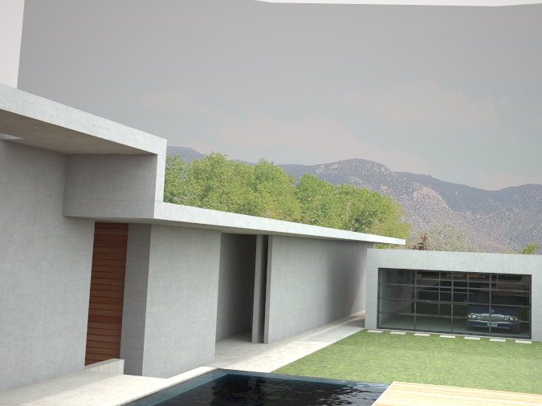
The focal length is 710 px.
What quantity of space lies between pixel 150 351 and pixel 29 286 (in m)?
3.87

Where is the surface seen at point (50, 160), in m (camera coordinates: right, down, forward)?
(-3.16, -0.61, 10.32)

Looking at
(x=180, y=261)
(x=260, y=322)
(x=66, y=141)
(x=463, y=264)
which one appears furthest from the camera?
(x=463, y=264)

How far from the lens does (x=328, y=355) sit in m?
18.1

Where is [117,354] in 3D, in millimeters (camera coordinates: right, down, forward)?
(-2848, 2812, 13530)

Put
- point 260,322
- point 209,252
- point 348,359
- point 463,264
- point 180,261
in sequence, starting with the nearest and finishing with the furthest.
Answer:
point 180,261, point 209,252, point 348,359, point 260,322, point 463,264

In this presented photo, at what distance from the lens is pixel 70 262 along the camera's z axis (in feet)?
35.7

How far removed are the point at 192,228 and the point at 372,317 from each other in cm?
1169

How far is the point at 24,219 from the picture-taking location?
984 centimetres

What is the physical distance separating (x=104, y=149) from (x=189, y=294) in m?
5.60

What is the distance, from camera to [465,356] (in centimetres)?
1869

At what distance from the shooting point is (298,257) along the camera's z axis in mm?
22263

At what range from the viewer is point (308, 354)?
18.0 metres

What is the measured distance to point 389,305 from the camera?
2477 centimetres

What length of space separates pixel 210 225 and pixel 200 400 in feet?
12.2

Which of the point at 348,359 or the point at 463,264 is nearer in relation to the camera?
the point at 348,359

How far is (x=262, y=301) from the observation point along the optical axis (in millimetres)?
20185

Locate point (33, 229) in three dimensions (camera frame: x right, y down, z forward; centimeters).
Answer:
(-329, 37, 1002)

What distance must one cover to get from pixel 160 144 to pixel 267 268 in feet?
32.9

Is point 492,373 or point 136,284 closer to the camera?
point 136,284

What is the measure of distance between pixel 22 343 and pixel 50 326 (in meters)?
0.60

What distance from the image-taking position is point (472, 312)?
78.3ft

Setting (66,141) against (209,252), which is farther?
(209,252)
